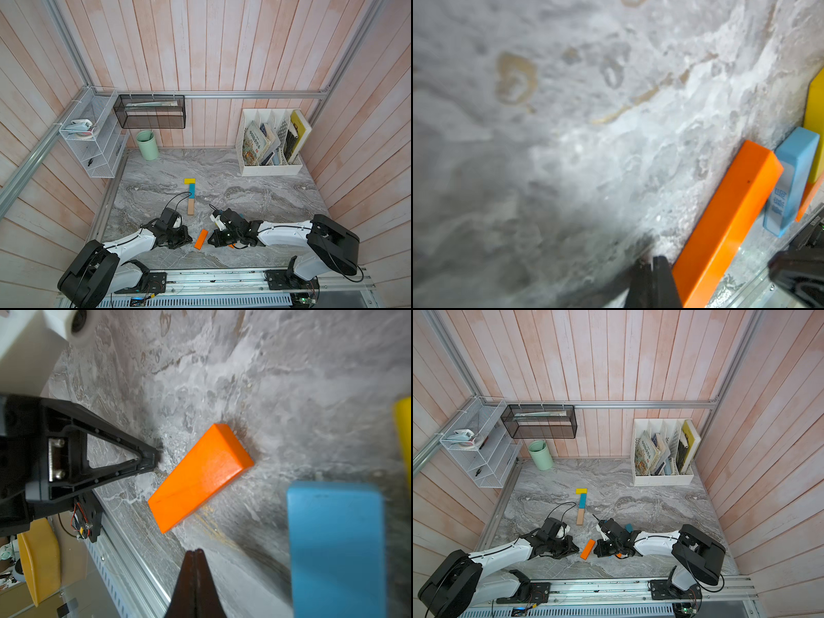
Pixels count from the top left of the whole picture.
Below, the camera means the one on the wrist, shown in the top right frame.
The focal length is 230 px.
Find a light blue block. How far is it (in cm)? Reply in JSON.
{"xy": [791, 179], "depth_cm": 14.5}
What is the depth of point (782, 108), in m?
0.128
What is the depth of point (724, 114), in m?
0.093
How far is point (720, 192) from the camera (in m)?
0.111
